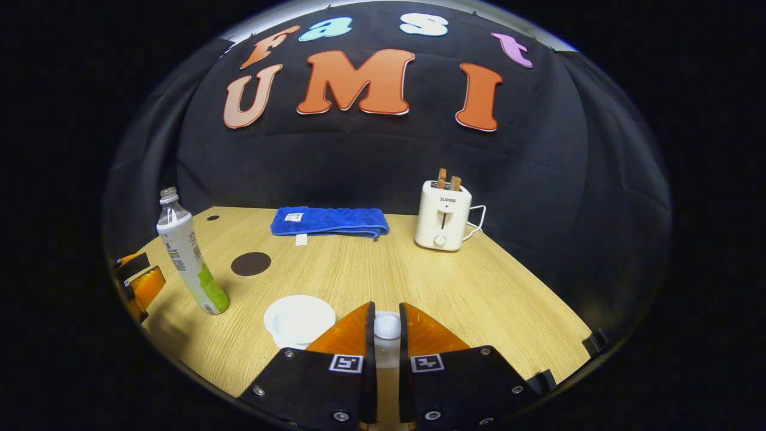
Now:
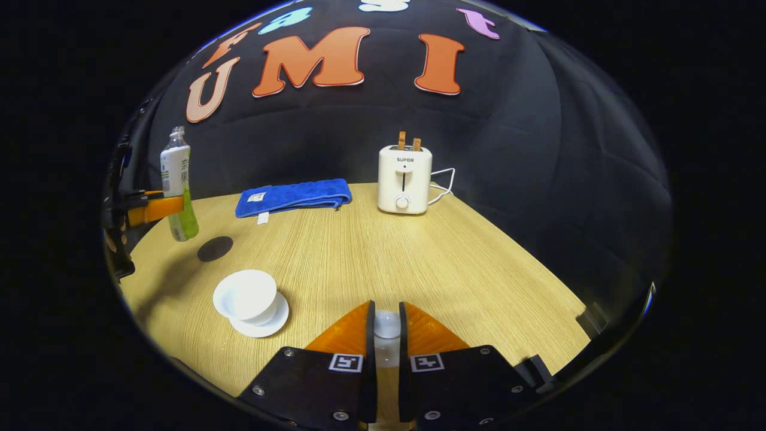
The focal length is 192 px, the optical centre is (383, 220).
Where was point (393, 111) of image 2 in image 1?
[433, 145]
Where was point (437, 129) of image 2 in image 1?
[473, 166]
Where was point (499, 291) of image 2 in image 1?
[522, 323]
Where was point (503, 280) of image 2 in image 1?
[526, 313]
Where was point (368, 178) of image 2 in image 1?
[403, 210]
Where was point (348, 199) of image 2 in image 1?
[386, 230]
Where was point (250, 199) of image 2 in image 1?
[287, 218]
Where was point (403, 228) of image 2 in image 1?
[439, 263]
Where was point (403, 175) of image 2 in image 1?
[444, 214]
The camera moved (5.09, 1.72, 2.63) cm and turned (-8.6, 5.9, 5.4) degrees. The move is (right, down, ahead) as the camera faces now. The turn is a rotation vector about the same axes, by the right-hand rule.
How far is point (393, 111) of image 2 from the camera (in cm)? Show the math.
In image 1: (433, 145)
Lens distortion: too large to triangulate
Estimated depth: about 55.2 cm
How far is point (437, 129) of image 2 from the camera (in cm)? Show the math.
In image 1: (473, 166)
Lens distortion: too large to triangulate
Estimated depth: about 60.6 cm
